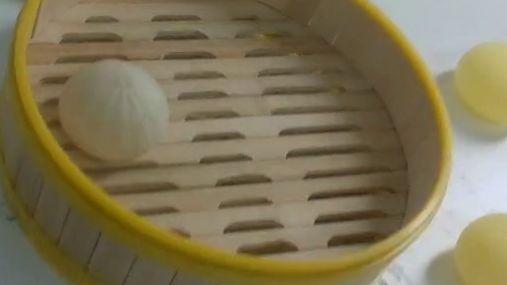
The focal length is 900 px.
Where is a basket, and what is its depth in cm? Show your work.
Location: (257, 159)
Opposite edges: (3, 86), (445, 188)
Size in the image = √((445 − 3)² + (188 − 86)²) = 454 px
True size ≈ 21.0 cm
Distance = focal length × true size / size in the image = 900 × 21.0 / 454 = 41.6 cm
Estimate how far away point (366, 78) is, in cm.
49.5
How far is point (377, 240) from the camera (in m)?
0.43
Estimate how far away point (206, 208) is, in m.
0.42
